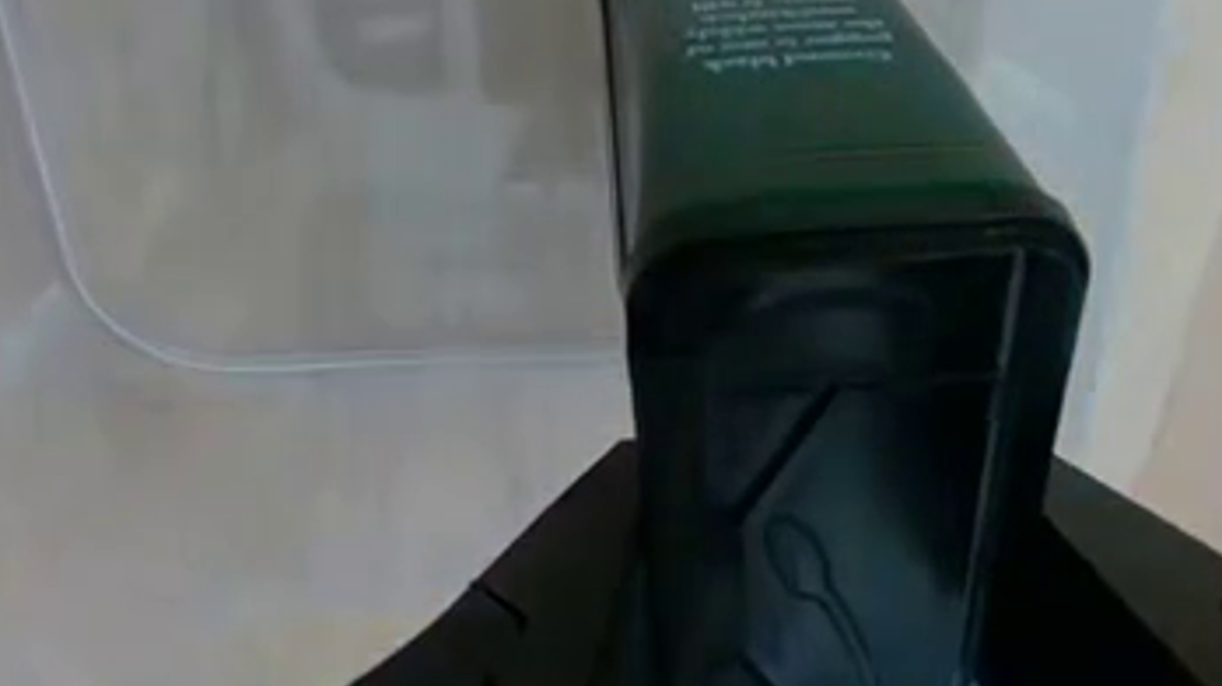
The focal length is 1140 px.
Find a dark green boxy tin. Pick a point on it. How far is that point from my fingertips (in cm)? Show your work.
Where the fingertips would meet: at (819, 491), depth ≈ 10.9 cm
Dark green boxy tin: at (849, 243), depth ≈ 7.3 cm
Ahead = object depth - fingertip depth = 7.3 - 10.9 = -3.6 cm
Right of the fingertips ≈ -0.2 cm
Down from the fingertips ≈ -2.2 cm
Total distance = √(ahead² + right² + down²) = √((-3.6)² + (-0.2)² + (-2.2)²) = 4.2 cm
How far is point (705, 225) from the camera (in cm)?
7.5
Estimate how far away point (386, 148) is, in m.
0.171
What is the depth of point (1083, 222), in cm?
18.8
